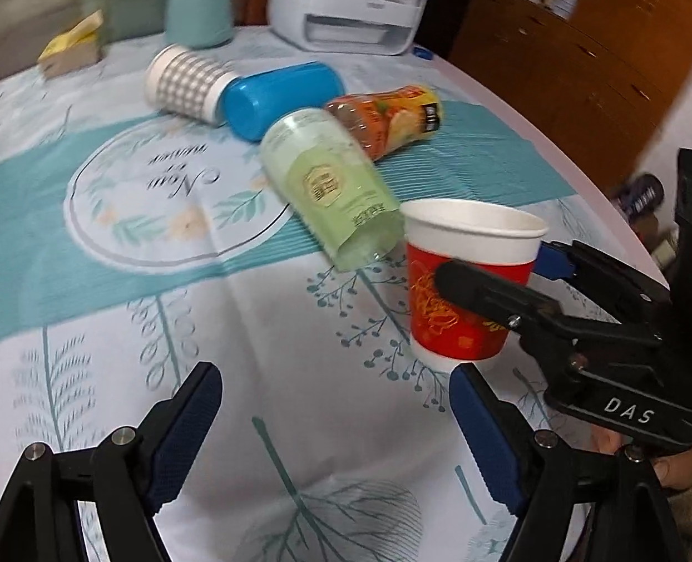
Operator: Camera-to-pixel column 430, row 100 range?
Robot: That's 299 millimeters.
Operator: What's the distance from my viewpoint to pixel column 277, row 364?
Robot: Roughly 176 millimeters.
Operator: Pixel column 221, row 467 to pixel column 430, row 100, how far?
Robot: I'd say 344 millimeters.
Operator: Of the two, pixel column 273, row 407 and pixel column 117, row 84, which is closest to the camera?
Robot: It looks like pixel column 273, row 407 is nearer.
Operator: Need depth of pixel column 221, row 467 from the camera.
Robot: 137 millimeters from the camera.
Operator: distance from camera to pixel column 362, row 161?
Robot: Close to 202 millimeters.
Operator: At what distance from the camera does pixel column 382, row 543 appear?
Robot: About 131 millimeters from the camera.
